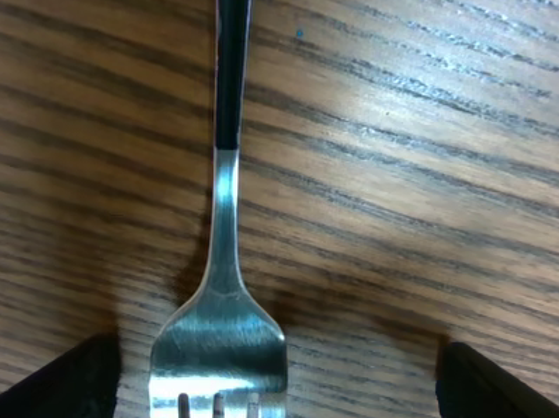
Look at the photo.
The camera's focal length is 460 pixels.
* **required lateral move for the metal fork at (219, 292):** Left.
